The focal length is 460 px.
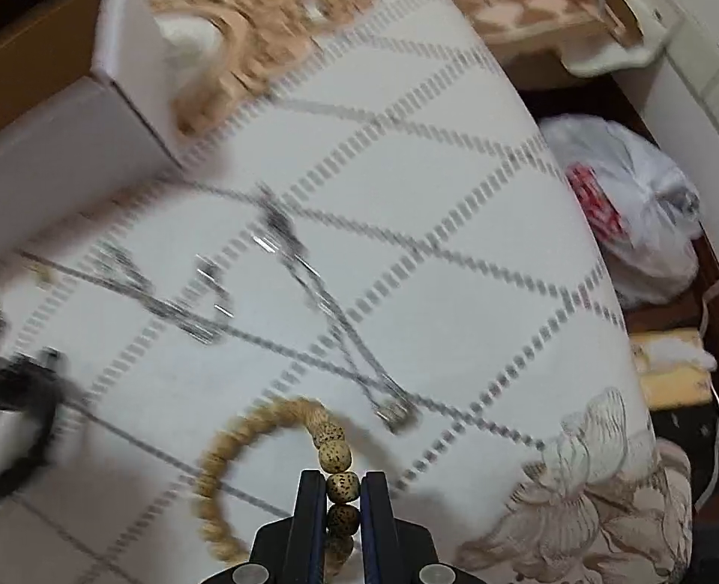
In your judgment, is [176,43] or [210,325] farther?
[176,43]

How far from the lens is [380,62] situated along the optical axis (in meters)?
0.22

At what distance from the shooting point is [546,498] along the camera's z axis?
5.67 inches

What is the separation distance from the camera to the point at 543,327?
16.5 centimetres

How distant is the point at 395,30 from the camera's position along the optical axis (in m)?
0.23

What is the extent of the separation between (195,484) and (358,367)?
0.08 meters

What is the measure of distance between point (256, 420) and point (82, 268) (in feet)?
0.40

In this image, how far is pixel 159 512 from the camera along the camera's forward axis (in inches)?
6.10

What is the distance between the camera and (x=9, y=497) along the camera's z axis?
0.16 meters

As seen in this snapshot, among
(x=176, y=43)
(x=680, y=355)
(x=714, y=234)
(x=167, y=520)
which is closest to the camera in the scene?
(x=167, y=520)

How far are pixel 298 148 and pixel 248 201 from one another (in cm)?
3.4

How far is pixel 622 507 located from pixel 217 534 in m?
0.15

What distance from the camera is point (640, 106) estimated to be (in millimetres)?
603

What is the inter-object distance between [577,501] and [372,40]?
238mm

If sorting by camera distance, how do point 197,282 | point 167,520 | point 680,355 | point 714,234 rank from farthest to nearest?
1. point 714,234
2. point 680,355
3. point 197,282
4. point 167,520

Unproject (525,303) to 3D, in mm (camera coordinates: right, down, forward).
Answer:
(63, 3, 169)

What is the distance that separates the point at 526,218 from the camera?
0.595 ft

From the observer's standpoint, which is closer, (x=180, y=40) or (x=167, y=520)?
(x=167, y=520)

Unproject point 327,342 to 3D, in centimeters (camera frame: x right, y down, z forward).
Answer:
(-1.2, 1.9, 17.2)

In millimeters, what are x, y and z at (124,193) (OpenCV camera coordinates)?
(-116, -54, 208)

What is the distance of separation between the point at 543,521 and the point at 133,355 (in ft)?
0.58

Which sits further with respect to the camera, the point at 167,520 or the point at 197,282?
the point at 197,282

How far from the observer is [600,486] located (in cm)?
14.2
